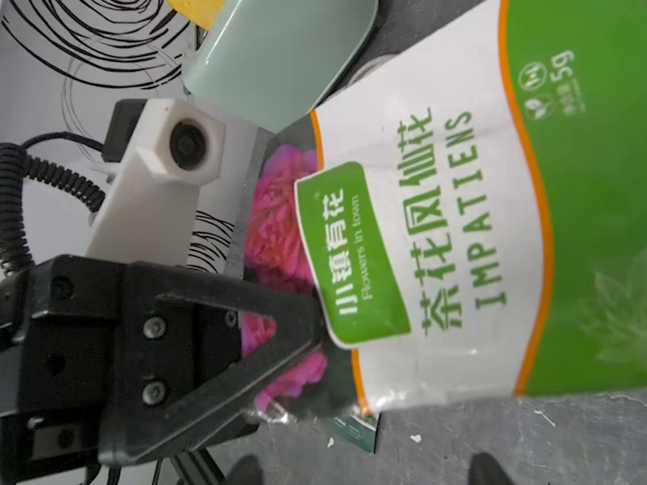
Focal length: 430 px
### Along the approach vector, what's the offset from the TCP to the packet at pixel (523, 245)? Measure in cm. Round it. Tell me briefly.
Approximately 4 cm.

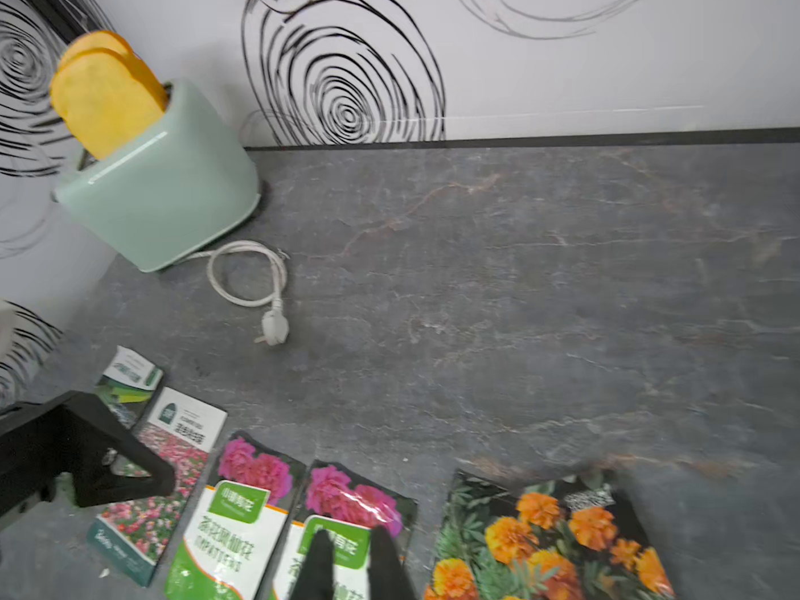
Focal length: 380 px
### Along the approach vector, what's the offset from the TCP to the marigold packet at pixel (132, 526)? Measure in cm. Round it. Tell me briefly.
Approximately 21 cm.

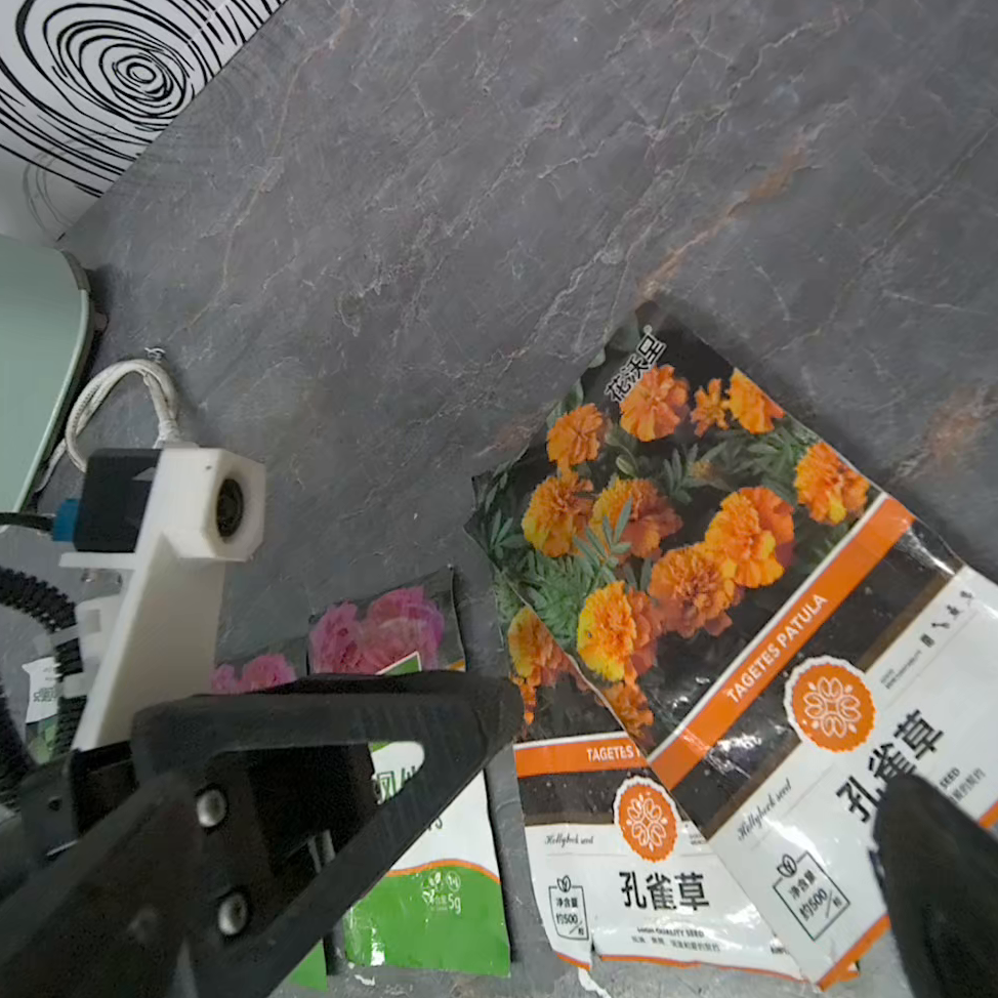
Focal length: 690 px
### Along the approach vector, what's the offset from the TCP to the marigold packet at pixel (639, 893)? Measure in cm. Round it. Tell me briefly.
Approximately 8 cm.

